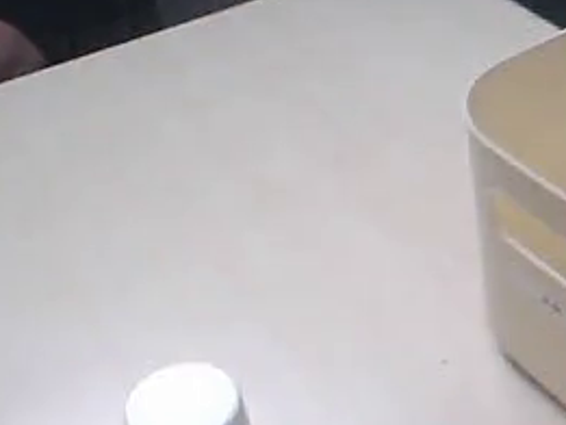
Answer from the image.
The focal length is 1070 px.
How far from the camera would you say point (40, 163) is? A rough figure will do. Reply in plain English.
Answer: It's roughly 781 mm from the lens.
Which is the more distant of point (512, 404) and point (168, 298)? Reply in plain English.
Answer: Point (168, 298) is deeper.
In this picture, how far from the camera is point (126, 345)? A rough figure will do. Reply in plain English.
Answer: The depth is 607 mm.
Tell me how far into the scene point (326, 269) sits, measured from the camera. A rough figure will do. Reply in plain English.
Answer: The depth is 637 mm.
distance camera point (222, 339)
A rough figure will do. Reply in plain English.
Answer: Point (222, 339) sits about 601 mm away.
In this picture, how far from the camera is point (48, 391)? A rough figure will do. Reply in plain English.
Answer: 587 mm from the camera.
